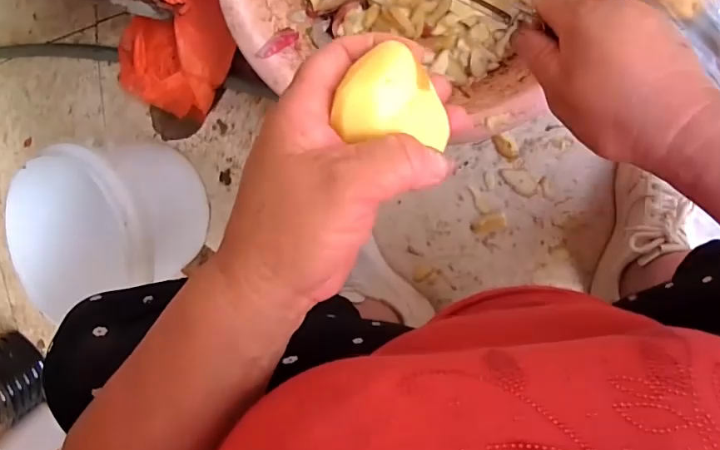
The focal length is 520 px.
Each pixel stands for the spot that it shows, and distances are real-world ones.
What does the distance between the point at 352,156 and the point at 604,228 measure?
0.51m

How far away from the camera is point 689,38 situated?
1.460 ft

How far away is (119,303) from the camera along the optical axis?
33.8 cm

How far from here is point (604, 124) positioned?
0.21 metres

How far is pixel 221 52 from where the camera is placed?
2.001ft

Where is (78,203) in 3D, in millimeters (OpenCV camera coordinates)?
(-321, -26, 520)

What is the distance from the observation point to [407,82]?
21.1 cm

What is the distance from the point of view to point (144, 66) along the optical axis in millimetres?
652

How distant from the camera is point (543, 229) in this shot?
620 mm

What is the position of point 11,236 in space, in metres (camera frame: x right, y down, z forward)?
(-0.461, 0.012, 0.563)

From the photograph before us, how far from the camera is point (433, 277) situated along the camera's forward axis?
659 mm

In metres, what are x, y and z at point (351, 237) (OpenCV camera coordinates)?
(-0.003, 0.005, 0.206)

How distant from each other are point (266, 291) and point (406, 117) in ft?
0.31

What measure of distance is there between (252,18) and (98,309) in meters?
0.31

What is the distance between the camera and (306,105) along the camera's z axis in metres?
0.21
